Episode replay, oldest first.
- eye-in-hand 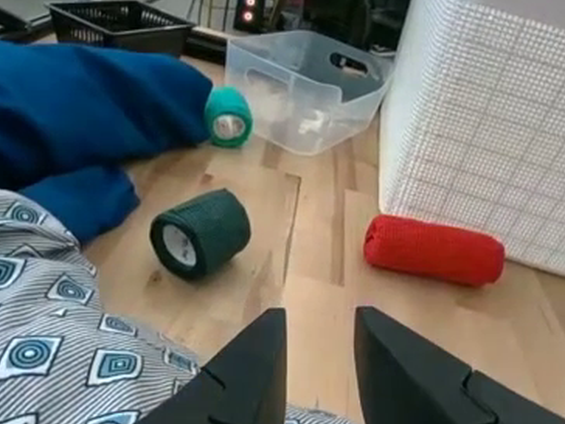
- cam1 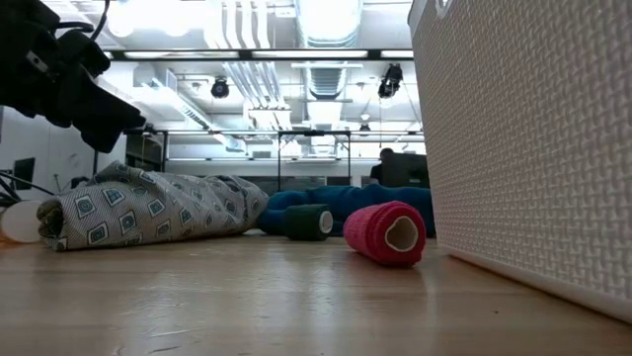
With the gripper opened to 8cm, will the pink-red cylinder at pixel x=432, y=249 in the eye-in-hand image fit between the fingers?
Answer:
Yes
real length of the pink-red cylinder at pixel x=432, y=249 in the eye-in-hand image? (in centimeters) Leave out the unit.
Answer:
10.8
